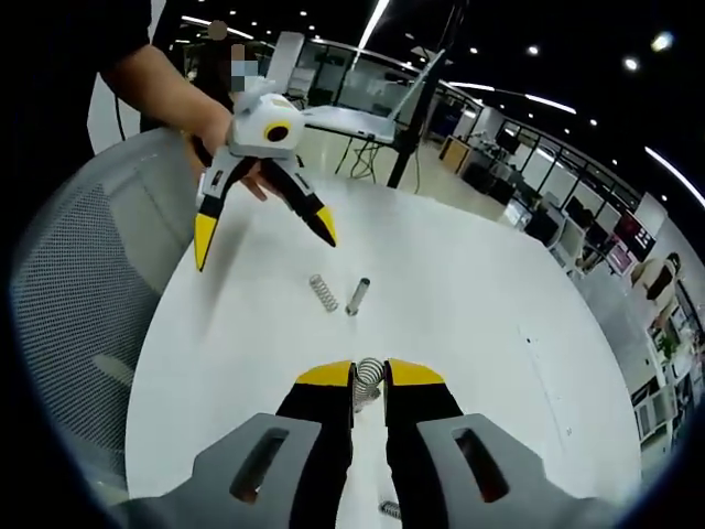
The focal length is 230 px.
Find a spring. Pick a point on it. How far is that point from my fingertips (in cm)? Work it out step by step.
Where the fingertips would meet: pixel (368, 367), depth ≈ 12.5 cm
Spring: pixel (316, 281), depth ≈ 29.6 cm
Ahead = object depth - fingertip depth = 29.6 - 12.5 = 17.1 cm
Right of the fingertips ≈ -6.2 cm
Down from the fingertips ≈ -3.5 cm
Straight-line distance = sqrt(ahead^2 + right^2 + down^2) = sqrt(17.1^2 + (-6.2)^2 + (-3.5)^2) = 18.5 cm
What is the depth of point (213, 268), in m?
0.263
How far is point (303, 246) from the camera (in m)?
0.352
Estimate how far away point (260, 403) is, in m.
0.171
